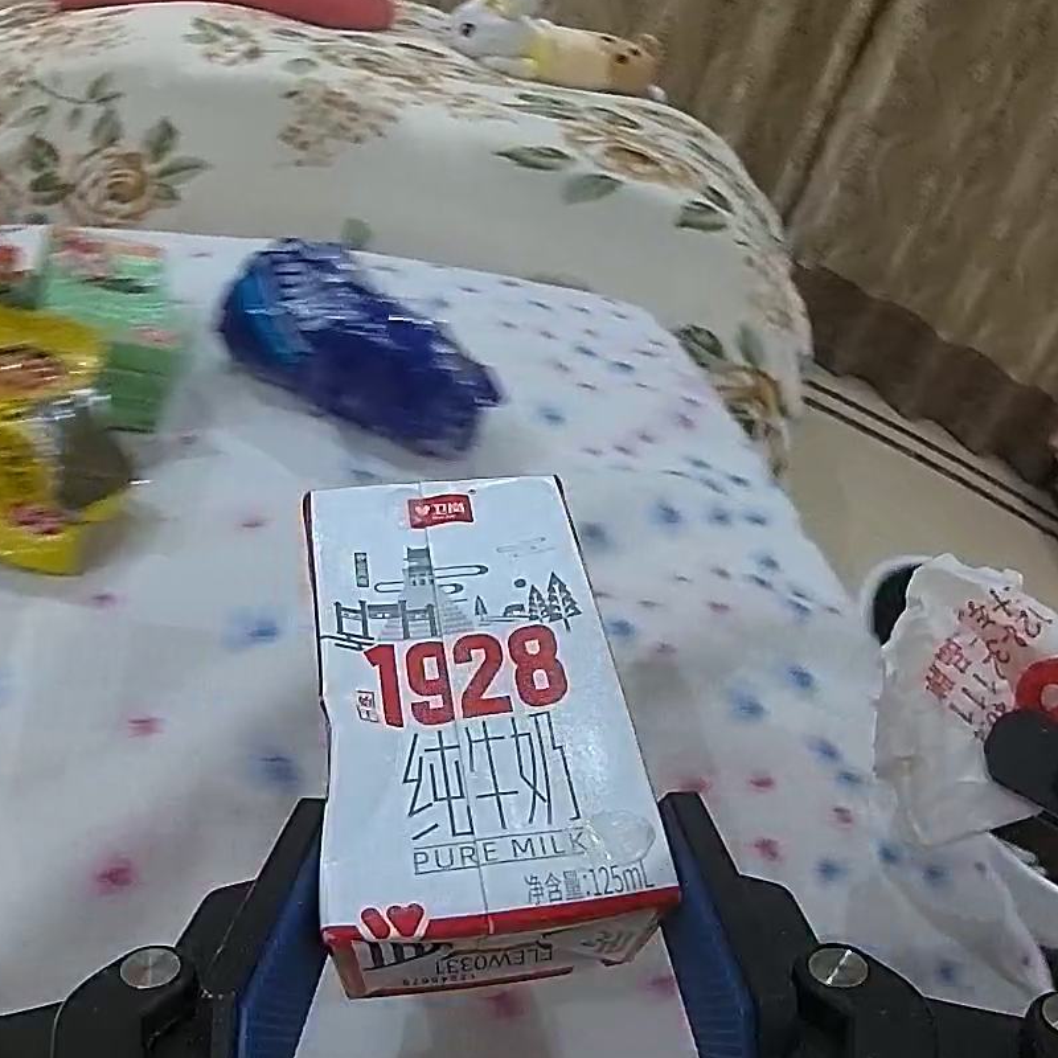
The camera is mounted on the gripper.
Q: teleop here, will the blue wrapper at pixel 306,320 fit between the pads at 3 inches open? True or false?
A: True
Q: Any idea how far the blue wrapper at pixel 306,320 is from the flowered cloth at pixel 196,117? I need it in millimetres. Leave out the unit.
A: 844
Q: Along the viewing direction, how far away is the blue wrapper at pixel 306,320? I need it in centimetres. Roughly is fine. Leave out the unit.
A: 25
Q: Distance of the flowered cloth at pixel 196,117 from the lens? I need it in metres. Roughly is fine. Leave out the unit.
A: 0.84
